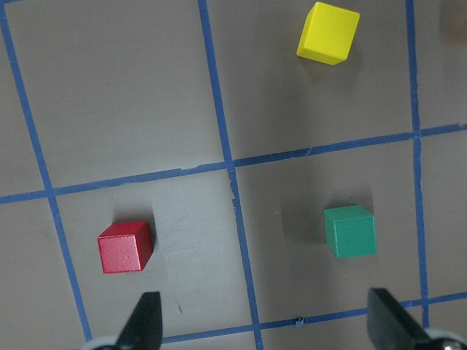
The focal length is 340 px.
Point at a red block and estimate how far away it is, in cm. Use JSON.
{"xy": [125, 244], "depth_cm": 40.7}
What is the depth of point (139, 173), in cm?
44.1
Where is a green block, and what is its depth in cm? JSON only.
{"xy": [349, 225], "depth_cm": 40.1}
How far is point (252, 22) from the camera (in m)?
0.405
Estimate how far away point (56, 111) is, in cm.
42.5
